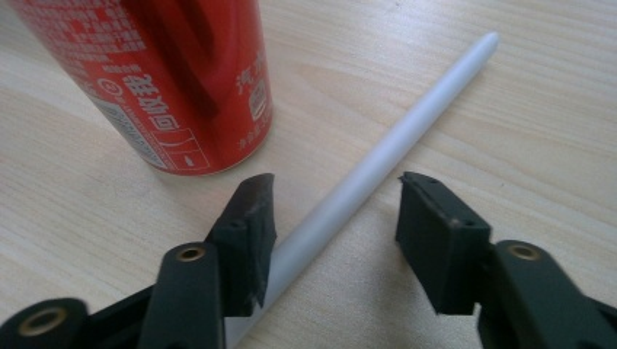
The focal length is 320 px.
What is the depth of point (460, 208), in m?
0.072
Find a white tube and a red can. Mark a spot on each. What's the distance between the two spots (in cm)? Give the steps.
White tube: pixel (307, 240), depth ≈ 10.2 cm
Red can: pixel (162, 57), depth ≈ 6.9 cm
Gap across the image ≈ 5.7 cm
Depth gap = 10.2 - 6.9 = 3.3 cm
Total distance = √(gap across the image² + depth gap²) = √(5.7² + 3.3²) = 6.6 cm
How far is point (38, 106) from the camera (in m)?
0.136
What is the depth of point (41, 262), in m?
0.105
